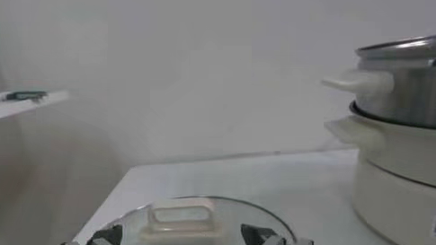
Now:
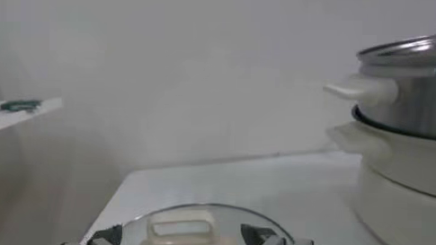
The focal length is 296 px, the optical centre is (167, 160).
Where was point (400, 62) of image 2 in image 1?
[396, 54]
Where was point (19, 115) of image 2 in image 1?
[25, 103]
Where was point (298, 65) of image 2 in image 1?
[299, 65]
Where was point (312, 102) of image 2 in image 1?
[312, 102]
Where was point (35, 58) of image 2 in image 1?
[41, 52]
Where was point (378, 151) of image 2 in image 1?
[374, 142]
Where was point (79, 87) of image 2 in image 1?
[84, 81]
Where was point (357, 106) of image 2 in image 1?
[354, 101]
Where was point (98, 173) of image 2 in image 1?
[99, 167]
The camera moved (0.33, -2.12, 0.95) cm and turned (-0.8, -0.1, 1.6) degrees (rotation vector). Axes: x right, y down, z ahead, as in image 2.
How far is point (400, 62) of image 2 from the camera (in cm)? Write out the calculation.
Same point in image 1: (396, 54)
Lens distortion: small
Without the rotation = (396, 54) rotated by (0.8, 0.1, -1.6) degrees = (395, 43)
Parallax in y = 43 - 62 = -19 px
Pixels from centre = 43 - 160 = -117 px
Depth = (focal length * move down - pixels from centre * move ahead) / parallax = (296 * (-2.12) - (-117) * 0.95) / (-19) = (-627.52 - (-111.15)) / (-19) = -516.37 / (-19) = 27.2 cm
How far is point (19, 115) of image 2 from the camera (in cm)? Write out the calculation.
Same point in image 1: (25, 103)
Lens distortion: small
Without the rotation = (25, 103) rotated by (0.8, 0.1, -1.6) degrees = (24, 103)
Parallax in y = 103 - 115 = -12 px
Pixels from centre = 103 - 160 = -57 px
Depth = (focal length * move down - pixels from centre * move ahead) / parallax = (296 * (-2.12) - (-57) * 0.95) / (-12) = (-627.52 - (-54.15)) / (-12) = -573.37 / (-12) = 47.8 cm
